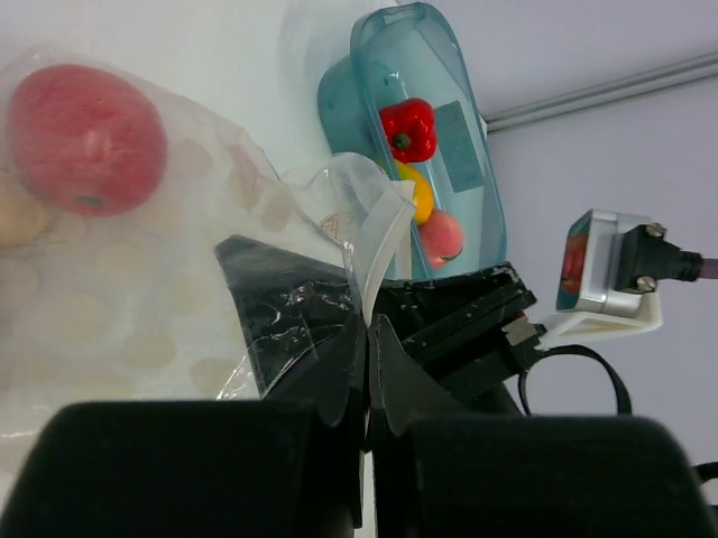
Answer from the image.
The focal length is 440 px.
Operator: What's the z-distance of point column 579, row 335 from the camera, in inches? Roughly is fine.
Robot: 6 in
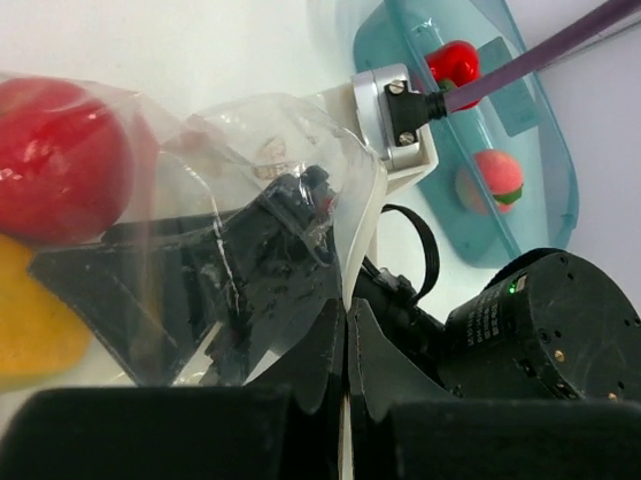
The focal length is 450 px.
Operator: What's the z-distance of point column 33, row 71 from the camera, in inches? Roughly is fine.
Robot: 10 in
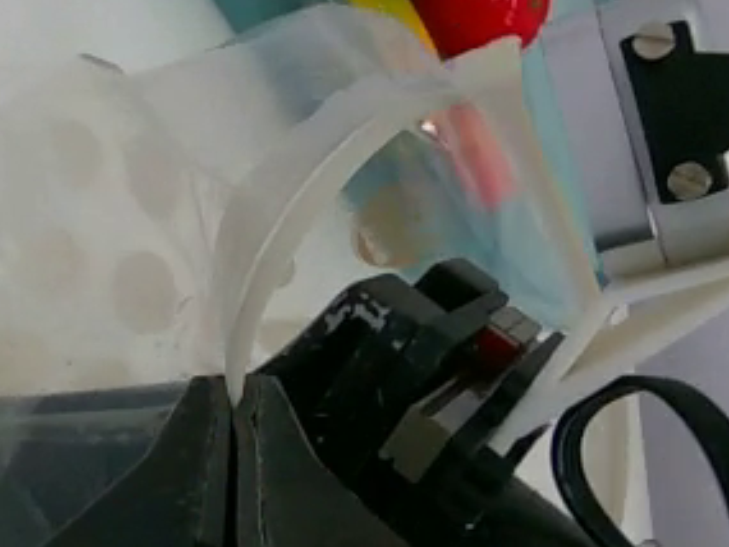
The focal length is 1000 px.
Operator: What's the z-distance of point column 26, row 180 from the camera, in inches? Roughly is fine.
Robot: 15 in
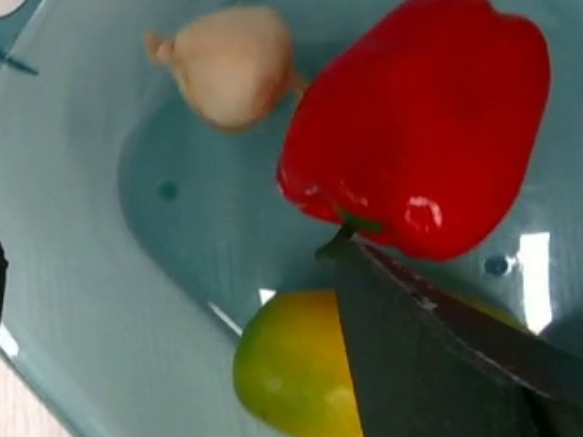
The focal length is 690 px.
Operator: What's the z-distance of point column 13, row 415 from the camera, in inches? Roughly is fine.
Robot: 12 in
